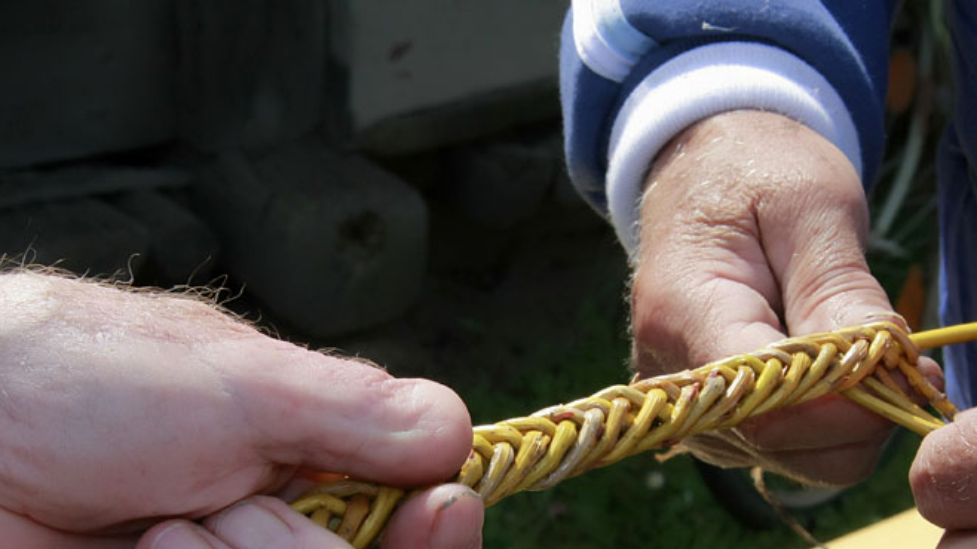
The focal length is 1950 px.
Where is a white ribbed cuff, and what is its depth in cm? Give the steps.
Position in the image: (707, 98)
Opposite edges: (609, 152), (820, 74)
Apparent span = √((820 − 609)² + (152 − 74)²) = 225 px
Actual span ≈ 7.5 cm
Depth = focal length × actual span ÷ apparent span = 1950 × 7.5 ÷ 225 = 65.0 cm
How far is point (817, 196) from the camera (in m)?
0.616
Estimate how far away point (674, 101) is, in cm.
65.1
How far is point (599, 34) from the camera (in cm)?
66.9
